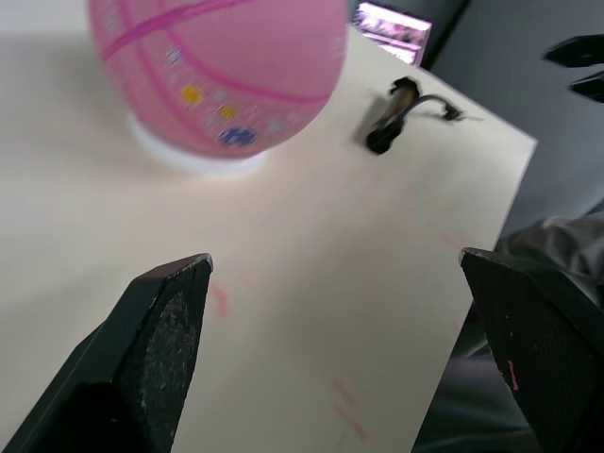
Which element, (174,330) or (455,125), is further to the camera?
(455,125)

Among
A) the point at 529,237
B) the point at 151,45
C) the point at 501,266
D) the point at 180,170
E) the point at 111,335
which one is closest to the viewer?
the point at 111,335

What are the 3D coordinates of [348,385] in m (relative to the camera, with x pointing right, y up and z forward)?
(0.026, -0.090, 0.211)

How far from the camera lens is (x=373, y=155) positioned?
0.428 meters

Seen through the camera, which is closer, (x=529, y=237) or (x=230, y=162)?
(x=230, y=162)

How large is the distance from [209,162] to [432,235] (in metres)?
0.217

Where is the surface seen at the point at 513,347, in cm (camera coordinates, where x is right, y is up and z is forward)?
(4.5, -2.6, 7.9)

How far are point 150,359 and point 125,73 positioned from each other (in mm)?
176

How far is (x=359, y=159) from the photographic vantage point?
41.1 cm

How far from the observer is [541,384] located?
0.069 meters

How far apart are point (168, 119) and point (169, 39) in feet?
0.144

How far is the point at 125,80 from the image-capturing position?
0.194 meters

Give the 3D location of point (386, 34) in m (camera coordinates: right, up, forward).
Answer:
(0.236, 0.545, 1.049)

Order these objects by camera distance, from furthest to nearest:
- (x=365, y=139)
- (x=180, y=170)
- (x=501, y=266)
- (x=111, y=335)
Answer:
1. (x=365, y=139)
2. (x=180, y=170)
3. (x=501, y=266)
4. (x=111, y=335)

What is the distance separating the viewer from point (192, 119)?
0.207 metres

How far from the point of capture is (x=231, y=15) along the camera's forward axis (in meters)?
0.184

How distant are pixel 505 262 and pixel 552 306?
1.8 centimetres

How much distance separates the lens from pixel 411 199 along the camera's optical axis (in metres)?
0.392

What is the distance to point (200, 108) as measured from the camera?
20.1 centimetres

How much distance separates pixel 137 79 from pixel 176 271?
0.152 meters

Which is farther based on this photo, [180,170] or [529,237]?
[529,237]

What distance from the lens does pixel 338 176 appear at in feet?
1.215
